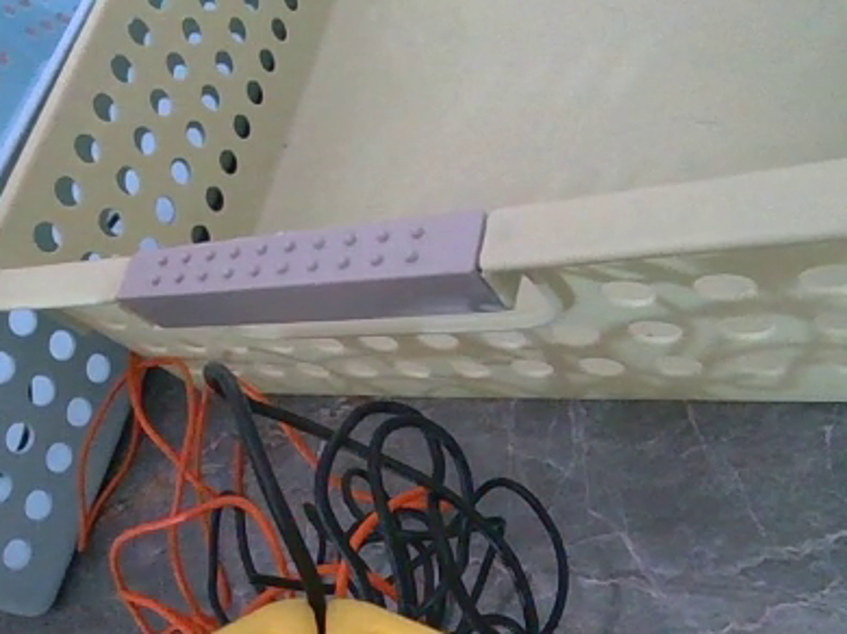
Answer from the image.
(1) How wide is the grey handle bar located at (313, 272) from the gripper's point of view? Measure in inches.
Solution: Maybe 0.7 inches.
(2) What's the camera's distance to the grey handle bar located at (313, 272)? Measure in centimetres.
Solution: Approximately 13.9 centimetres.
